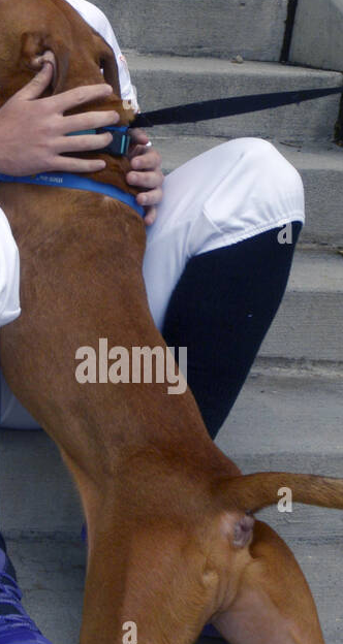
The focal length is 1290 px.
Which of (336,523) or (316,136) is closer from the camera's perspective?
(336,523)

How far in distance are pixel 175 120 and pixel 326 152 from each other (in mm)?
1775

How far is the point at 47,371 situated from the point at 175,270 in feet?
1.25

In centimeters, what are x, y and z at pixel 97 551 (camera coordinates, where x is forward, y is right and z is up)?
(200, -12, -36)

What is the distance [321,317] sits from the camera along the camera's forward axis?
10.9 ft

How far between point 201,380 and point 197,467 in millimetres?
448

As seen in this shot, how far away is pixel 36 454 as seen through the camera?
103 inches

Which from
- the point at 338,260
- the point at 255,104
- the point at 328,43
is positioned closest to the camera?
the point at 255,104

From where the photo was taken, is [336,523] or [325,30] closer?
[336,523]

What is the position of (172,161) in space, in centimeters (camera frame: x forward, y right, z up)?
(377, 0, 46)

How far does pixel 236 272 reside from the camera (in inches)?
94.7

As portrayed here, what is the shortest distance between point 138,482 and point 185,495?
0.08 m

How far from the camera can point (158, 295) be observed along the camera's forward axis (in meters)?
2.47

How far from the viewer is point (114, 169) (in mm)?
2427

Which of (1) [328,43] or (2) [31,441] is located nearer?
(2) [31,441]

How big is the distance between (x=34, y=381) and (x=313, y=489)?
0.56 meters

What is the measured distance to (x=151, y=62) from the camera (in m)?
4.27

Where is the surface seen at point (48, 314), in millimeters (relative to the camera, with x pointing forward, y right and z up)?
(2218, -212, 13)

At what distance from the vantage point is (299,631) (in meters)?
2.00

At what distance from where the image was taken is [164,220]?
8.07ft

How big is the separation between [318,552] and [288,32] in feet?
7.78

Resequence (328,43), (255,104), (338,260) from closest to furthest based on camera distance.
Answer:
1. (255,104)
2. (338,260)
3. (328,43)

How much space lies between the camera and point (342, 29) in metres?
4.23
